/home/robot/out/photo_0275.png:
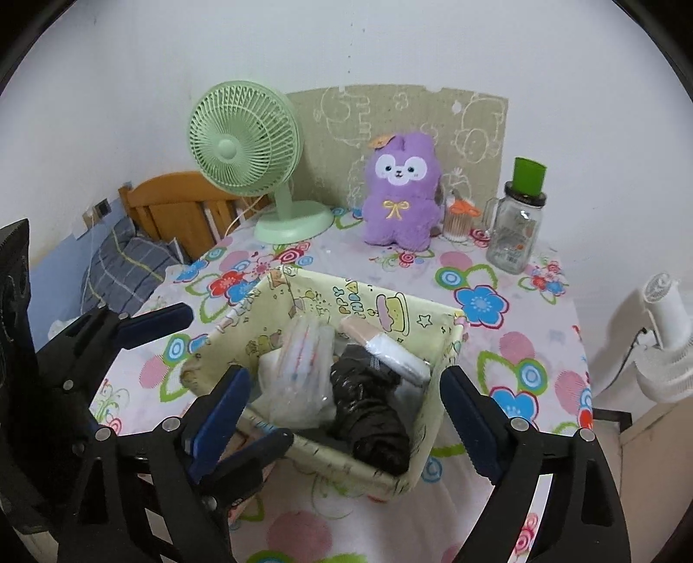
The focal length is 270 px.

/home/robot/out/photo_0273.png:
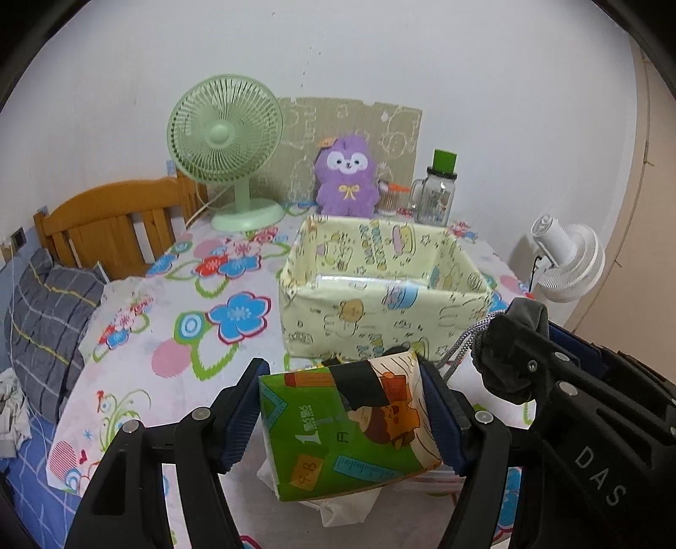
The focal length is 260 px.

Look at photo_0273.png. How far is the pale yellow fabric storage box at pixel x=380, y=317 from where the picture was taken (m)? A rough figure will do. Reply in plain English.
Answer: From where the picture was taken, the pale yellow fabric storage box at pixel x=380, y=317 is about 0.22 m away.
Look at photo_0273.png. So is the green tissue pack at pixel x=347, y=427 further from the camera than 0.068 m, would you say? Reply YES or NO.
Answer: YES.
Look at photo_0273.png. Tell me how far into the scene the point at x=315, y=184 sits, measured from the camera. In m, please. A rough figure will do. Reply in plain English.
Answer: The photo places the point at x=315, y=184 at a depth of 0.64 m.
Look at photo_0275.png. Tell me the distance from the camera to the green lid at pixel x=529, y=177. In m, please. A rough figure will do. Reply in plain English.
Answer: Relative to the camera, the green lid at pixel x=529, y=177 sits at a depth of 0.29 m.
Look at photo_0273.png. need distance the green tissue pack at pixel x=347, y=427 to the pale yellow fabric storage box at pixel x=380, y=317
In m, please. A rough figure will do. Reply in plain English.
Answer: The distance separating the green tissue pack at pixel x=347, y=427 and the pale yellow fabric storage box at pixel x=380, y=317 is roughly 0.14 m.
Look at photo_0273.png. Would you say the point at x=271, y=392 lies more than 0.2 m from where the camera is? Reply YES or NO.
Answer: NO.
